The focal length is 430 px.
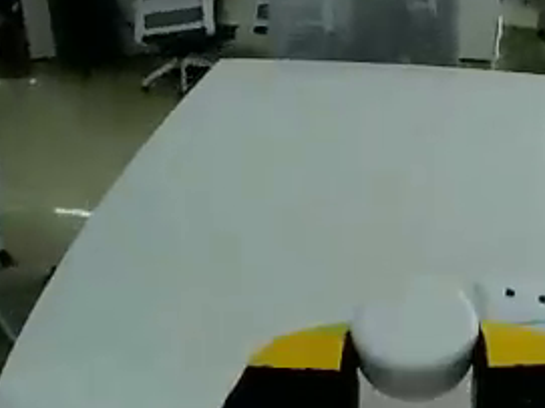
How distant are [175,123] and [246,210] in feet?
0.851

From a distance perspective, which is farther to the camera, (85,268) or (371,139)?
(371,139)

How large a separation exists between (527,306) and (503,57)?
318.7cm

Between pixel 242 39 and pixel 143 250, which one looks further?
pixel 242 39

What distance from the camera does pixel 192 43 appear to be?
246.9 cm

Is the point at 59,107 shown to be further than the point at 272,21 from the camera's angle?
Yes

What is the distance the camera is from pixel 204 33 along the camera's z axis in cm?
237.0

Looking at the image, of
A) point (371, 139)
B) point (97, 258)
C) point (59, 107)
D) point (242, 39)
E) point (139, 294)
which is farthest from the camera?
point (242, 39)

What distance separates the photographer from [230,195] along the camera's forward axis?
517 millimetres

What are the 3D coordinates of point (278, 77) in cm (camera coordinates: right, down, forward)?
(0.6, -23.8, 78.8)

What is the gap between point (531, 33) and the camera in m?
3.316

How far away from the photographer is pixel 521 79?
714mm

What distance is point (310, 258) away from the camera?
42.6 cm

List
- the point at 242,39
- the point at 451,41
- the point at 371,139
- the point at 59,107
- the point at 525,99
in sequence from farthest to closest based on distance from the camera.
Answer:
the point at 242,39, the point at 59,107, the point at 451,41, the point at 525,99, the point at 371,139

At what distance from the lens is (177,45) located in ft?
8.210

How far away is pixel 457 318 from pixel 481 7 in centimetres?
302.6

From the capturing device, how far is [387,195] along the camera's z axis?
48.7cm

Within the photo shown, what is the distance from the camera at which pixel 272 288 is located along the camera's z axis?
1.317ft

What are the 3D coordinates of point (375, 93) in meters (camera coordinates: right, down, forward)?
(0.173, -0.190, 0.698)

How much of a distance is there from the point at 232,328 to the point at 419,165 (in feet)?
1.042

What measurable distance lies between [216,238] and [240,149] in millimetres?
174

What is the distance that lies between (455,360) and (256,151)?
51.8 cm

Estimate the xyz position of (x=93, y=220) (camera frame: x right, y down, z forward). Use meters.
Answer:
(-0.229, 0.027, 0.504)
